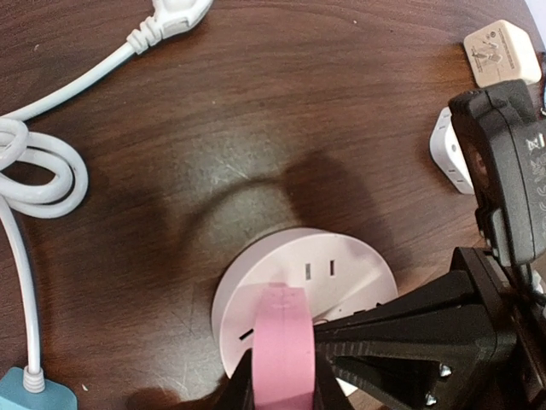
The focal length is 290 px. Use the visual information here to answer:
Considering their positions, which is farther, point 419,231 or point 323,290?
point 419,231

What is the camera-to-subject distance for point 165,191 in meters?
0.136

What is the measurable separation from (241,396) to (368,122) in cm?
16.6

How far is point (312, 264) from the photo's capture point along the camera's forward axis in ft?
0.423

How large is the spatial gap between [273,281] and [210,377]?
7.8 cm

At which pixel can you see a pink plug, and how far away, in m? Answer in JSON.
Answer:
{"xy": [280, 351], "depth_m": 0.069}

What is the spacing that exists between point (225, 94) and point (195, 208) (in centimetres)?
6.3

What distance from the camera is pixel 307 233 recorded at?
0.438ft

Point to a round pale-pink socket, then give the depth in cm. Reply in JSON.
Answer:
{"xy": [341, 265], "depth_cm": 13.3}

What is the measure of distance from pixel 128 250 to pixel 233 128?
3.30 inches

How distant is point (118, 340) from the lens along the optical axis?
128mm

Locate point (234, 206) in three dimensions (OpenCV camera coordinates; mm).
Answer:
(-24, -4, 148)

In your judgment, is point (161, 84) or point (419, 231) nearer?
point (161, 84)

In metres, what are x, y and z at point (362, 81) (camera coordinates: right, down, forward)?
(0.054, -0.088, 0.172)

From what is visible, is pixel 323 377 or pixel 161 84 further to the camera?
pixel 161 84

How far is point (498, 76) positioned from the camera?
18.8cm

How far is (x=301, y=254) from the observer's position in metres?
0.127

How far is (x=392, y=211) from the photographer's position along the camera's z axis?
0.181m

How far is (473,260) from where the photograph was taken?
113 mm
